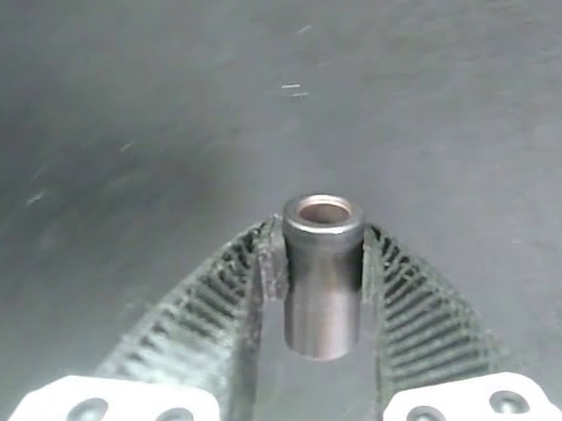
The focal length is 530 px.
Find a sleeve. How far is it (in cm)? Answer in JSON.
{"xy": [322, 284], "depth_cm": 12.6}
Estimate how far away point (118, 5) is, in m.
0.21
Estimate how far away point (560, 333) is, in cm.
23.3
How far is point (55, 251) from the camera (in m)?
0.21
